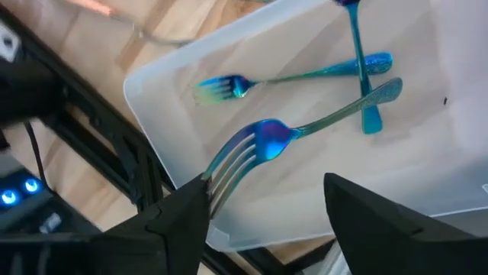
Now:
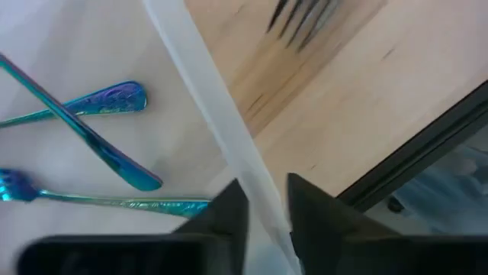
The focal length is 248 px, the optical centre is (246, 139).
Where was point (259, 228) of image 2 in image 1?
[443, 162]
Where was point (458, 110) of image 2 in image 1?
out of view
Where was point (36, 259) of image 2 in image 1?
on the gripper
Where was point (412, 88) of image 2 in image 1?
out of view
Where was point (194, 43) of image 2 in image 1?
[441, 28]
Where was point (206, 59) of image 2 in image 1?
[446, 39]
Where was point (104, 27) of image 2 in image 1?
[379, 15]
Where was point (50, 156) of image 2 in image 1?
[298, 102]
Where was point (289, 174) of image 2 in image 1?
on the gripper
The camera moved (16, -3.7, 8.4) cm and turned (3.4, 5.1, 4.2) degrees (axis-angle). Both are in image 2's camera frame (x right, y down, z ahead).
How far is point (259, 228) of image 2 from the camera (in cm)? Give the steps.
In image 1: (443, 162)
Lens distortion: small
Without the rotation = (443, 162) rotated by (-3.4, -5.1, -4.2) degrees = (412, 162)
Shift in x = 412 - 259 = 153 px
Pixels from centre = 412 - 246 = 166 px
Depth = (focal length × move right - pixels from centre × move ahead) / shift = (248 × 16 - 166 × 8.4) / 153 = (3968 - 1394.4) / 153 = 2573.6 / 153 = 16.8 cm
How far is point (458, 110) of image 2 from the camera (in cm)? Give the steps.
In image 1: out of view, so can't triangulate
Estimated depth ≈ 12.6 cm
